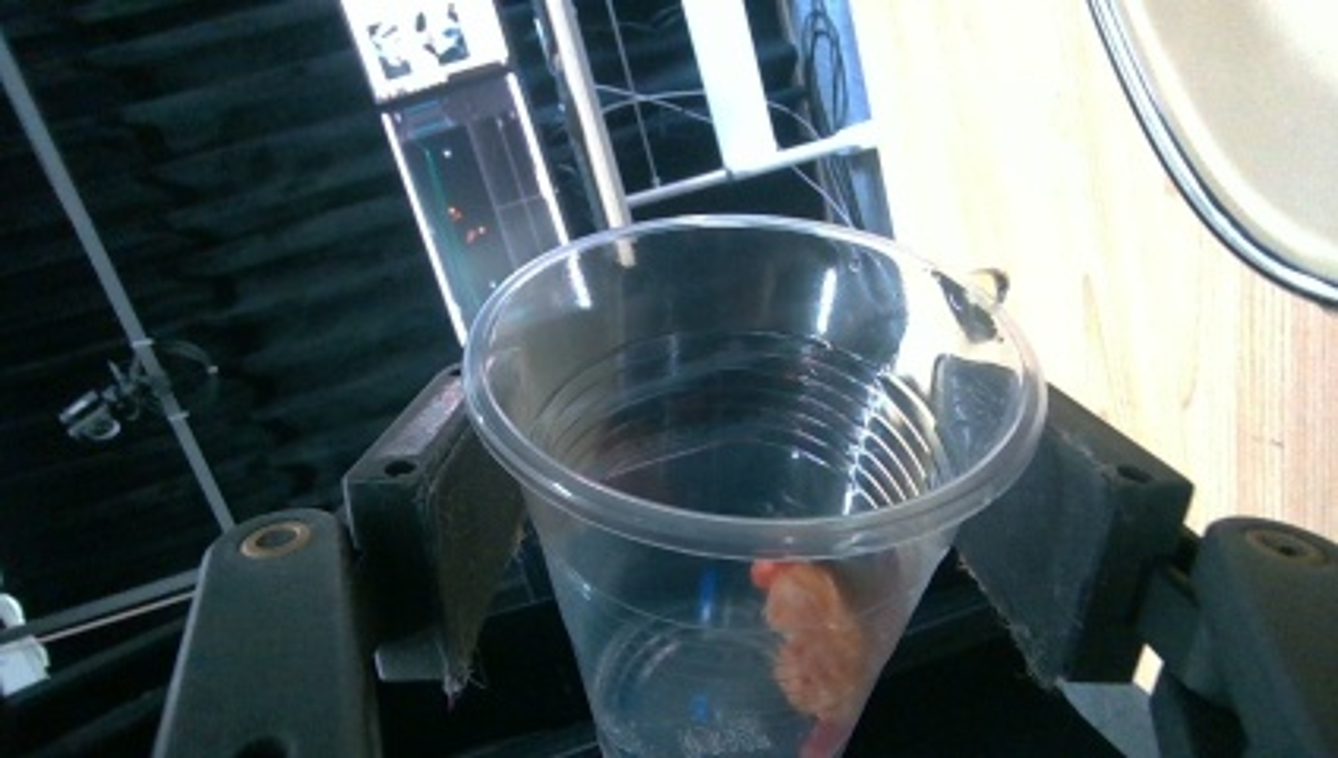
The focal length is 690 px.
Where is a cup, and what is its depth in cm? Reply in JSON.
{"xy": [755, 396], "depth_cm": 12.9}
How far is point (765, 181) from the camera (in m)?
2.091
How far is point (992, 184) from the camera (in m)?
0.374
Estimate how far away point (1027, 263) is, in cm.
36.6
